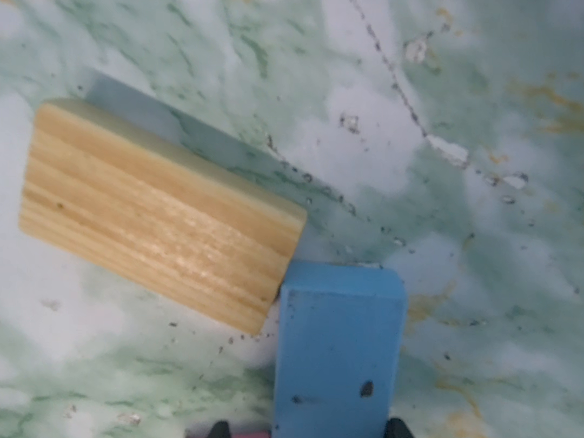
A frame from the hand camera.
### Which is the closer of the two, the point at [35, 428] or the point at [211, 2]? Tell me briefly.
The point at [211, 2] is nearer.

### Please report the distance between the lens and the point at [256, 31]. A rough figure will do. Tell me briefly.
83 millimetres from the camera.

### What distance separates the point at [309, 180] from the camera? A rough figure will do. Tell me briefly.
The depth is 90 millimetres.

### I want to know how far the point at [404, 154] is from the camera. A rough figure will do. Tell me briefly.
Approximately 87 millimetres.

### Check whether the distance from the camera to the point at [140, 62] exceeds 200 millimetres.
no

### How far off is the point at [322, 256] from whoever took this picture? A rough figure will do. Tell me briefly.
Somewhere near 94 millimetres.

